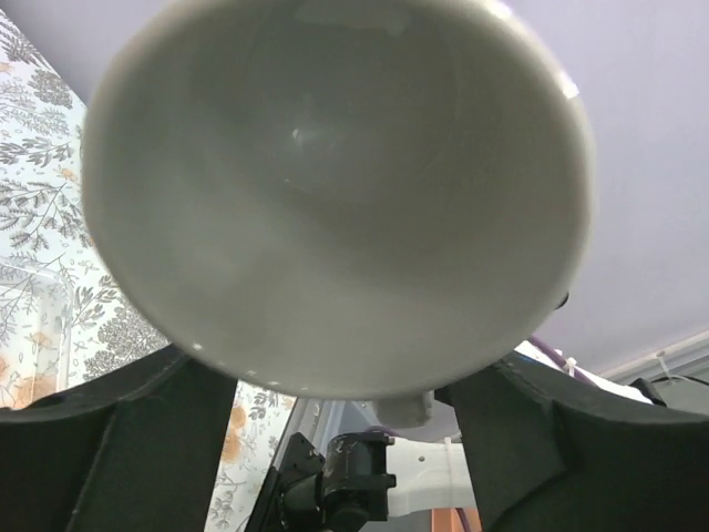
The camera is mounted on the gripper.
the surface at <103, 470> depth estimate - 6.6cm
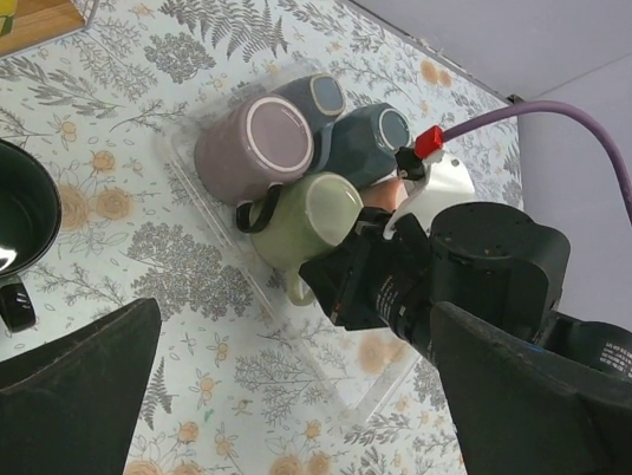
the surface at <581, 158> depth estimate - 81.5cm
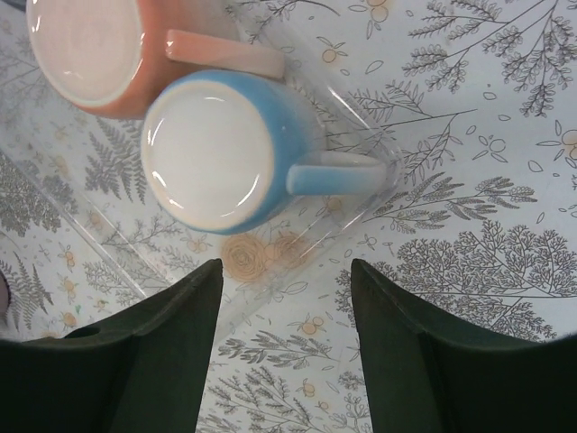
the surface at <387, 23> depth estimate - 20.9cm
